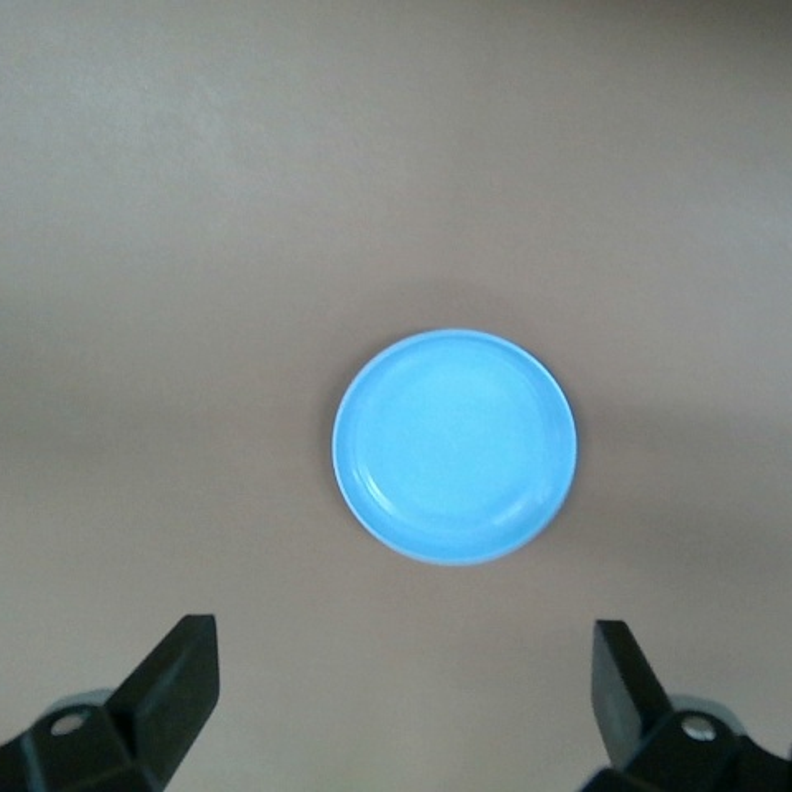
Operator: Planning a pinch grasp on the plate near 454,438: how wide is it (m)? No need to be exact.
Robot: 0.20
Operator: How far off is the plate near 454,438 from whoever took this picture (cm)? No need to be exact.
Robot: 53
